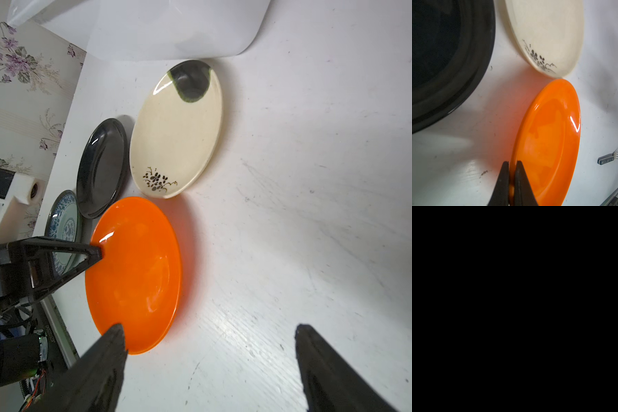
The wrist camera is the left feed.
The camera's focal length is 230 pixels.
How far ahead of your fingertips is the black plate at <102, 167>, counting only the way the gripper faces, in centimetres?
30.2
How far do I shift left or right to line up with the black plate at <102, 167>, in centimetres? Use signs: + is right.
-16.7
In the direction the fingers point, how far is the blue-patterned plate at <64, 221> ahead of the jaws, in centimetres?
32.4
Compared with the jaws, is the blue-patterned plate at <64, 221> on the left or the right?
left
